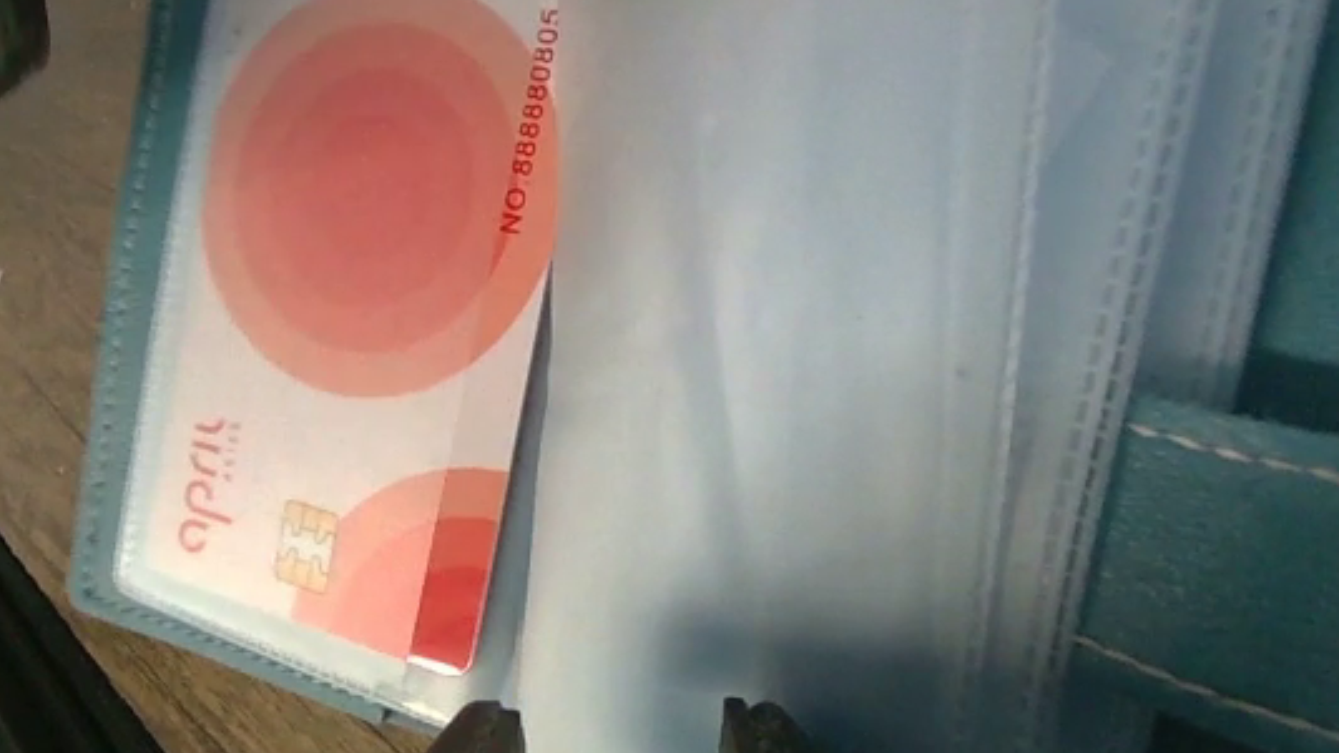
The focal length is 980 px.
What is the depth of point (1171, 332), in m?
0.068
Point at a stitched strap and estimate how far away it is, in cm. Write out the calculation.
Position in the image: (1252, 601)
Edges: (1240, 740), (1309, 434)
Size in pixels = √((1309 − 1240)² + (740 − 434)²) = 314 px
True size ≈ 2.1 cm
Depth = focal length × true size / size in pixels = 980 × 2.1 / 314 = 6.6 cm
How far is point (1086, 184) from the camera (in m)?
0.069
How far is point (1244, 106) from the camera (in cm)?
6.6
